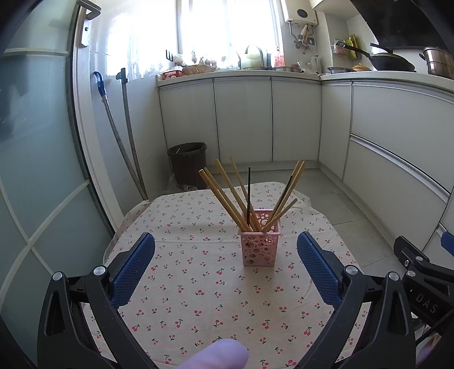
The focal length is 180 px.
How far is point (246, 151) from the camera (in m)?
1.296
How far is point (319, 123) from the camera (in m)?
1.161
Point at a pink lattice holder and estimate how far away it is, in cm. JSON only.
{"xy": [259, 246], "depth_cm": 31.2}
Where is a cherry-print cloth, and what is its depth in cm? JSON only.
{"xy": [196, 296], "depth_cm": 28.4}
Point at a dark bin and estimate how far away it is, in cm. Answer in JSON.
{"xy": [188, 158], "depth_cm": 101.4}
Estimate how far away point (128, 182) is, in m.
0.719
